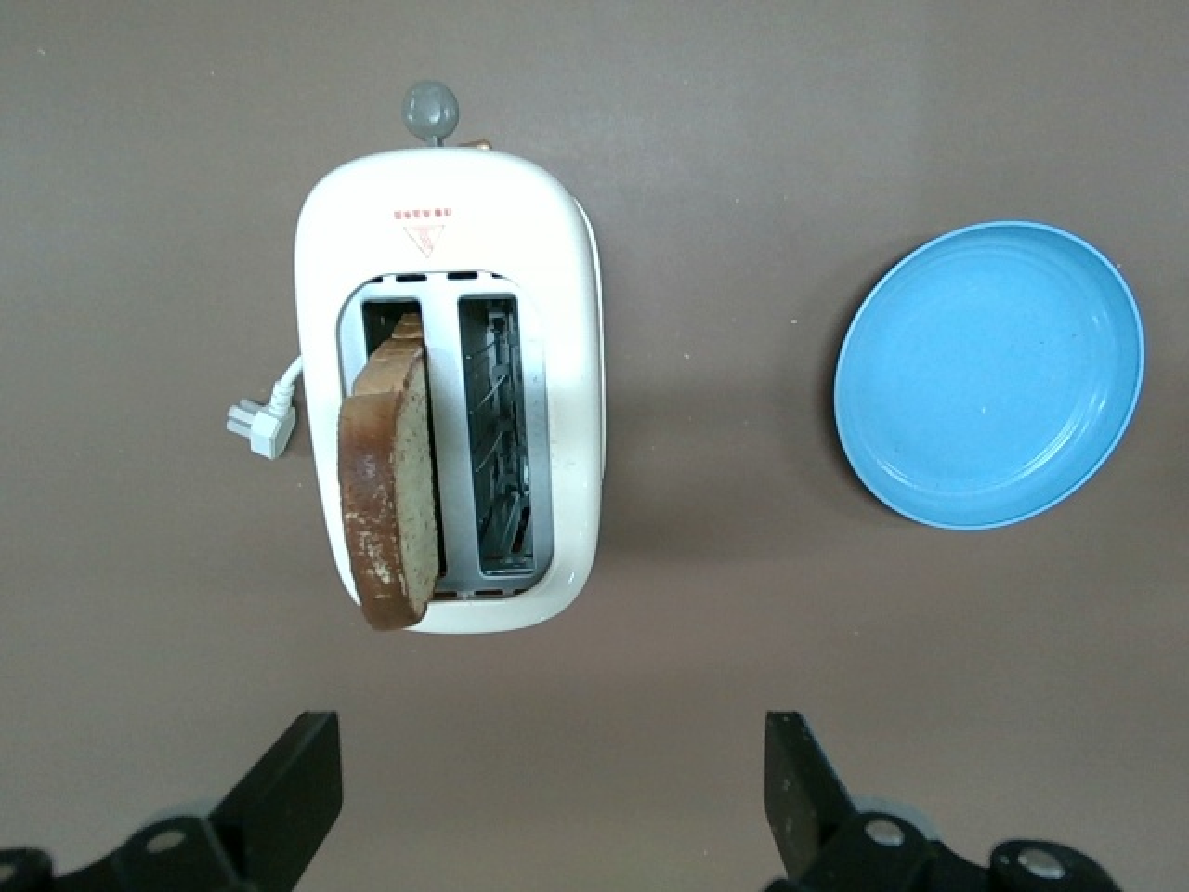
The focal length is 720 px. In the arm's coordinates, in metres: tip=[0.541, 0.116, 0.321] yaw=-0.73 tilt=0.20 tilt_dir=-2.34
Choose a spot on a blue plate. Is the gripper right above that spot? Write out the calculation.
Blue plate: pixel (989, 380)
Going straight down, the gripper lands at: (580, 483)
Offset right in the image ≈ 0.266 m
Offset up in the image ≈ 0.013 m
Image right, in the arm's axes = (cos(yaw), sin(yaw)) = (cos(-0.73), sin(-0.73)) = (0.745, -0.667)
Image up, in the arm's axes = (-sin(yaw), cos(yaw)) = (0.667, 0.745)
Move = offset right × image right + offset up × image up = 0.266 × (0.745, -0.667) + 0.013 × (0.667, 0.745) = (0.207, -0.168) m
Goal = tip + move = (0.541, 0.116) + (0.207, -0.168) = (0.748, -0.052) m
Distance to move = √(0.207² + (-0.168)²) = 0.267 m
Lined up (within 0.02 m)? 0.267 ≥ 0.02, so no
